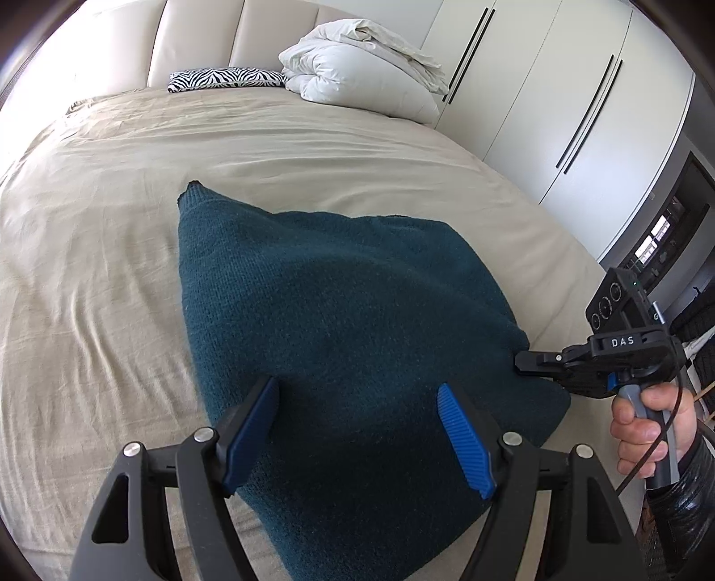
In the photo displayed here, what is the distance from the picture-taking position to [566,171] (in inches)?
45.78

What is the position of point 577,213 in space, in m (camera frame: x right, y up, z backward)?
(1.342, 0.588, -1.204)

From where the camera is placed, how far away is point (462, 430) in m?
0.084

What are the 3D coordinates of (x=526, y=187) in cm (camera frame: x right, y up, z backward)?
(109.5, 79.2, -142.0)

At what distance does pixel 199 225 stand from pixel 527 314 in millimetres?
320

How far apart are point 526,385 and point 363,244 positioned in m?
0.177

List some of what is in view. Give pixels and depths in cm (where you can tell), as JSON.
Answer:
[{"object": "bed", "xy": [90, 268]}, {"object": "teal sweater", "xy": [340, 322], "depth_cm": 14.3}]

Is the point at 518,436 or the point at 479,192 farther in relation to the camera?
the point at 479,192

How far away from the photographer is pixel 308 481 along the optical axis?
0.097 metres

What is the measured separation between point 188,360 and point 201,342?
2.1 centimetres

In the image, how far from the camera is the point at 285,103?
677 mm

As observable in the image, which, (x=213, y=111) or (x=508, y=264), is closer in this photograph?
(x=508, y=264)

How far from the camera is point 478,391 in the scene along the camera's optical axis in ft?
0.520

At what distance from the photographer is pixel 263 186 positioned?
10.38 inches

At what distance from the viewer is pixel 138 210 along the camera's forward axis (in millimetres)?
184

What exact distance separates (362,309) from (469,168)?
2.367 feet

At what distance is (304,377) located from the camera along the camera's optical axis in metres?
0.122

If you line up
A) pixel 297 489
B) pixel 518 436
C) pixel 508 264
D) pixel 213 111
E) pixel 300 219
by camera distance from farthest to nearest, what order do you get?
pixel 213 111
pixel 508 264
pixel 300 219
pixel 297 489
pixel 518 436
